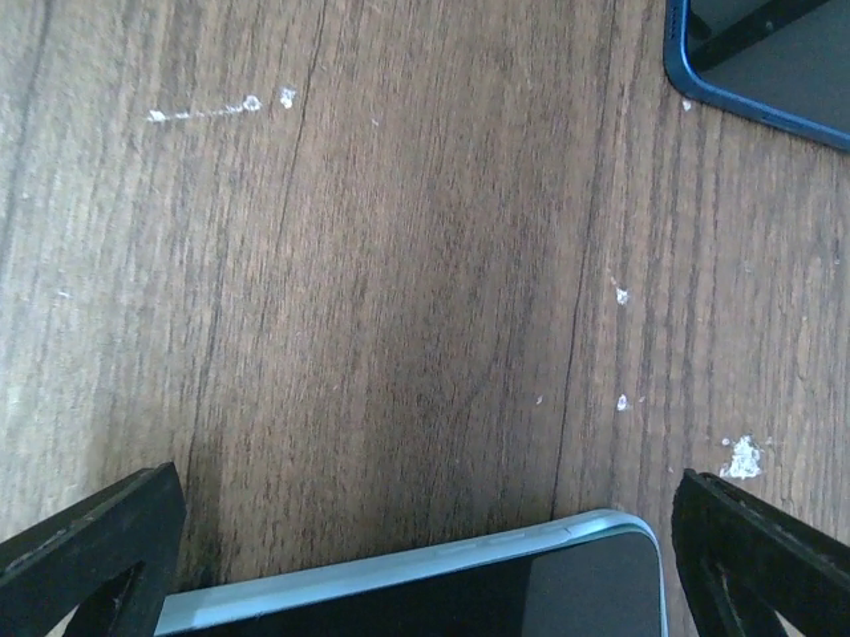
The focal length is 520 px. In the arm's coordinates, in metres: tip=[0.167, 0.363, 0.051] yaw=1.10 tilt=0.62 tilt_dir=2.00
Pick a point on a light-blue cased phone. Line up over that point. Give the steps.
Light-blue cased phone: at (531, 587)
Spot straight below the gripper: (370, 461)
Offset right in the image ~ 0.039 m
Offset up in the image ~ -0.032 m
Image right, in the arm's axes = (cos(yaw), sin(yaw)) = (cos(1.10), sin(1.10)) = (0.454, 0.891)
Image up, in the arm's axes = (-sin(yaw), cos(yaw)) = (-0.891, 0.454)
Move = offset right * image right + offset up * image up = 0.039 * (0.454, 0.891) + (-0.032) * (-0.891, 0.454) = (0.046, 0.020) m
New position = tip + move = (0.167, 0.363) + (0.046, 0.020) = (0.213, 0.383) m
Length of the move = sqrt(0.046**2 + 0.020**2) = 0.050 m
Lined up before the move (within 0.02 m)? 0.050 >= 0.02, so no
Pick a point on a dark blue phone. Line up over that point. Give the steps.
Dark blue phone: at (777, 73)
Spot straight below the gripper: (370, 461)
Offset right in the image ~ 0.139 m
Offset up in the image ~ 0.121 m
Image right, in the arm's axes = (cos(yaw), sin(yaw)) = (cos(1.10), sin(1.10)) = (0.454, 0.891)
Image up, in the arm's axes = (-sin(yaw), cos(yaw)) = (-0.891, 0.454)
Move = offset right * image right + offset up * image up = 0.139 * (0.454, 0.891) + 0.121 * (-0.891, 0.454) = (-0.045, 0.179) m
New position = tip + move = (0.167, 0.363) + (-0.045, 0.179) = (0.122, 0.542) m
Length of the move = sqrt((-0.045)**2 + 0.179**2) = 0.185 m
Lined up before the move (within 0.02 m)? 0.185 >= 0.02, so no
